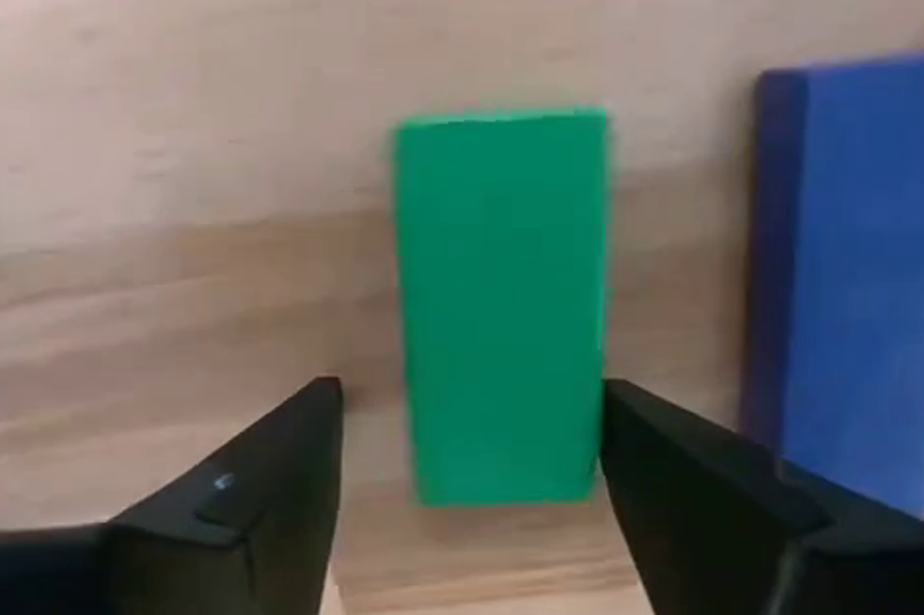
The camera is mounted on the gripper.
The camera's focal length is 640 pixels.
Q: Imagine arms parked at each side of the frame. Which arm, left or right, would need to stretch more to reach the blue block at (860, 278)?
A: left
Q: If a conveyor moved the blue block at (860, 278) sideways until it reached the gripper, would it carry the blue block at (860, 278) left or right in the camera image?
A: left
